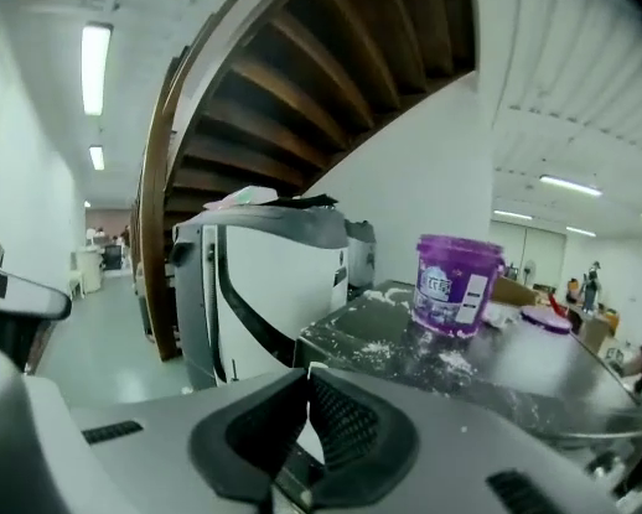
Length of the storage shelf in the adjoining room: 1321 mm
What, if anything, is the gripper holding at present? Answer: The gripper does not appear to be holding anything.
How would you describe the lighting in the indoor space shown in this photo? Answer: The space is brightly lit by elongated ceiling lights, while the underside of the staircase remains dark.
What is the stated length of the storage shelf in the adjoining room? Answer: The stated length of the storage shelf is 1321 mm.
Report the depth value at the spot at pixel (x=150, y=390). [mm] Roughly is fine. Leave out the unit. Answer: 750
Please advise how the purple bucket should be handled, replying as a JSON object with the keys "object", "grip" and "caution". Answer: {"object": "purple bucket", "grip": "Grasp it gently and securely by the rim or sides.", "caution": "Keep it upright, as it may have contents that could spill."}
